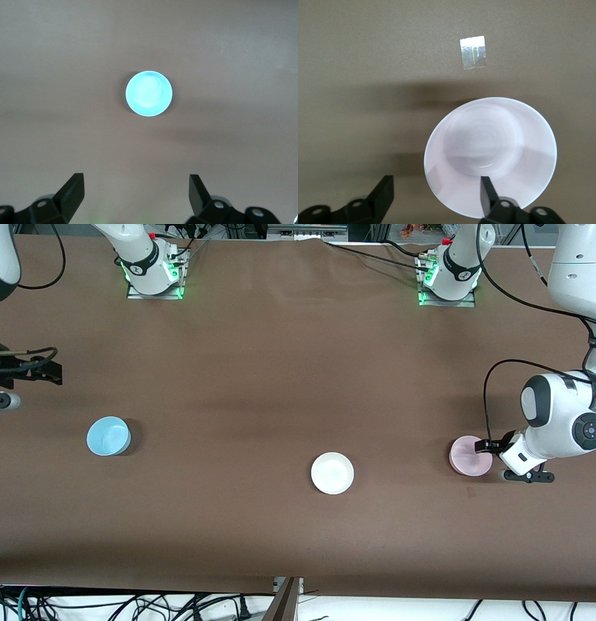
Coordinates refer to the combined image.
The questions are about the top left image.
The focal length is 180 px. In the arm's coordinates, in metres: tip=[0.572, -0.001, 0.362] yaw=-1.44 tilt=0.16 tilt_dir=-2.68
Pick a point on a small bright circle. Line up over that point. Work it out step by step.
Small bright circle: pixel (149, 93)
Going straight down, the gripper lands at: (138, 99)
Error right in the picture ≈ 0.032 m
Error up in the picture ≈ 0.018 m
Picture right, in the arm's axes = (cos(yaw), sin(yaw)) = (cos(-1.44), sin(-1.44)) = (0.130, -0.991)
Picture up, in the arm's axes = (-sin(yaw), cos(yaw)) = (0.991, 0.130)
Move = error right * picture right + error up * picture up = 0.032 * (0.130, -0.991) + 0.018 * (0.991, 0.130) = (0.022, -0.029) m
New position = tip + move = (0.572, -0.001) + (0.022, -0.029) = (0.594, -0.030) m
Distance to move = sqrt(0.022^2 + (-0.029)^2) = 0.036 m
Lined up already (within 0.02 m)? 0.036 >= 0.02, so no
